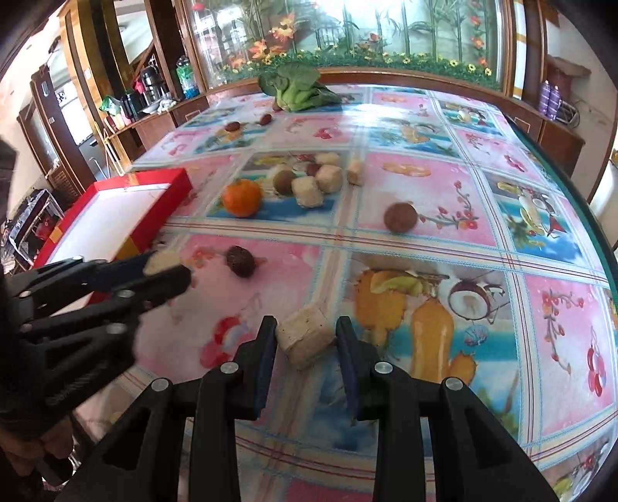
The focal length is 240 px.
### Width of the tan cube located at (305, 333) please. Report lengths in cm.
2.4 centimeters.

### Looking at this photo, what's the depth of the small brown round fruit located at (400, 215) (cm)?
15.9 centimeters.

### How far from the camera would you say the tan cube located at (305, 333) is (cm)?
10.3 centimeters.

